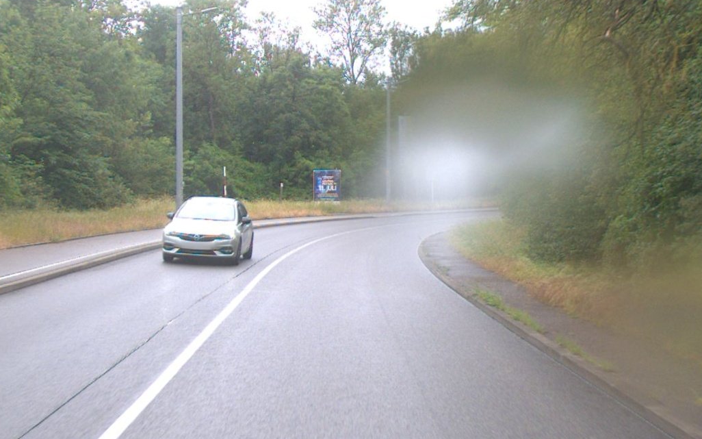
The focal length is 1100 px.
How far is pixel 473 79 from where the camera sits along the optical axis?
26931mm

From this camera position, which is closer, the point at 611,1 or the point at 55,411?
the point at 55,411

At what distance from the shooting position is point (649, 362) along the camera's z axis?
10.7 m

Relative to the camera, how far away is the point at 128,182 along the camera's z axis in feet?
167

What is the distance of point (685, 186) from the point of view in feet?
65.7

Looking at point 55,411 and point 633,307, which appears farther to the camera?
point 633,307

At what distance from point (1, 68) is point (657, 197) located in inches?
869

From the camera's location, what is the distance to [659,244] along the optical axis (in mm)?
19738

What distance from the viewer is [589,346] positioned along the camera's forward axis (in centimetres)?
1171

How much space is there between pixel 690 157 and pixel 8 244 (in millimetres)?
16023

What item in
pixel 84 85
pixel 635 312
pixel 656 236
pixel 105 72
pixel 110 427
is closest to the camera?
pixel 110 427

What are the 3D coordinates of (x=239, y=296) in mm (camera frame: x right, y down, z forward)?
(-1791, 1169, 17791)

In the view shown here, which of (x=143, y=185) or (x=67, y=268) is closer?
(x=67, y=268)

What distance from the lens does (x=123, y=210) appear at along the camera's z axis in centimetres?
4198

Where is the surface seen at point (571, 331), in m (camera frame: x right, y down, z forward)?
(2.70, 1.30, 13.48)

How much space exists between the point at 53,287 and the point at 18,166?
2247 centimetres

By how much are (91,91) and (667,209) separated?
117ft

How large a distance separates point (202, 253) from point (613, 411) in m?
17.8

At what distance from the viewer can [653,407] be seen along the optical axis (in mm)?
8643

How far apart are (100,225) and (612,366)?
94.3ft

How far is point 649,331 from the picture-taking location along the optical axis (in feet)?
42.0

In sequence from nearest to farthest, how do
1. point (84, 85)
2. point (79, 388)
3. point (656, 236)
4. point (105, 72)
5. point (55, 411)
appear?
1. point (55, 411)
2. point (79, 388)
3. point (656, 236)
4. point (84, 85)
5. point (105, 72)

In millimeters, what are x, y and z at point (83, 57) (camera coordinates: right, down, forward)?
(-12301, -7107, 50937)
